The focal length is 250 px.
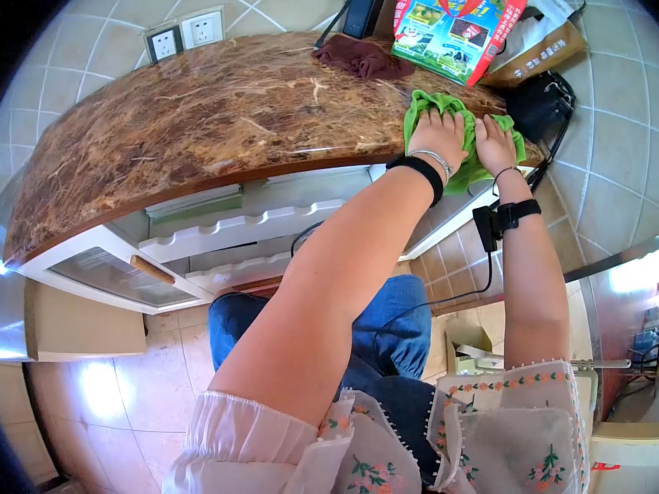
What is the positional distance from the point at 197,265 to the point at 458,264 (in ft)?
2.97

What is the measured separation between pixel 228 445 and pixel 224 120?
354 mm

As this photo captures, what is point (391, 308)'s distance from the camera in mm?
599

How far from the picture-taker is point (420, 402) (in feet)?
0.80

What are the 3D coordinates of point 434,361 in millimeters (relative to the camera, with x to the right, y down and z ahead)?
(496, 546, 1044)

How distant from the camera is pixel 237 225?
0.43m

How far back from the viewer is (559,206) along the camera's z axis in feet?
1.36

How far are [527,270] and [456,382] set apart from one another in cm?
15.9

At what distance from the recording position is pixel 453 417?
0.18 meters

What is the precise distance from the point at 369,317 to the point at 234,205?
0.40 metres

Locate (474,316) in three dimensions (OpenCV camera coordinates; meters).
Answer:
(0.787, 0.373, 1.180)

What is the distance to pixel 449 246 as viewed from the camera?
906 millimetres

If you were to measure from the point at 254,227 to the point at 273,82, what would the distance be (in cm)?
25.5

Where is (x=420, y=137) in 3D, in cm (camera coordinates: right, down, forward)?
(11.5, -14.6, 29.5)

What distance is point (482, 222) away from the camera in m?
0.33

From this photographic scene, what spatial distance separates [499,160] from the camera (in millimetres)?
297

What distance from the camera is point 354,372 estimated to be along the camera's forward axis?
433 mm

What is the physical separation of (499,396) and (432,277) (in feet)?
3.00
